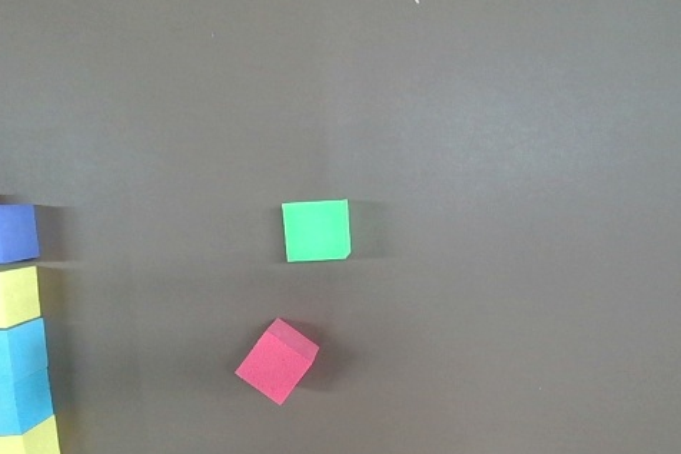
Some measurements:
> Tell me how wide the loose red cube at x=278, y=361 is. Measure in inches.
Roughly 2.4 inches.
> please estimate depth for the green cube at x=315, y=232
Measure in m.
Roughly 0.565 meters.
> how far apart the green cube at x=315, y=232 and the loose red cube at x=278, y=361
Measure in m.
Roughly 0.142 meters.
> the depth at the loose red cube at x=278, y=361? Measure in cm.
Roughly 58.5 centimeters.
